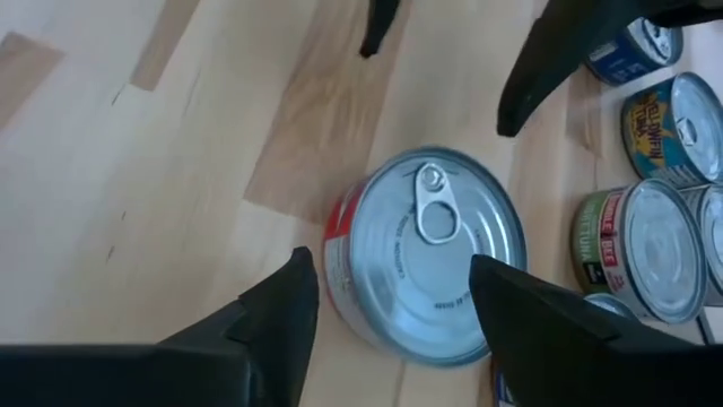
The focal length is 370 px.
Tool tip moves 7 cm along its heading. Still short of the silver pull-tab lid at (433, 190) afterwards? (Y/N)
N
What distance lies between the blue-labelled tin at (644, 50) and the tips of the gripper? [cm] Just the number.
26
State whether the silver pull-tab lid at (433, 190) appears left or right of the gripper.
right
Where's the silver-lidded tin at (704, 198) relative to the claw, left or right?
right
How far do you have to raise or lower the gripper, in its own frame, to point straight at the silver pull-tab lid at (433, 190)? [cm] Just the number. Positive means up.
1
30 cm forward along the gripper axis — would that still leave it short of the silver-lidded tin at (704, 198)? (Y/N)
N
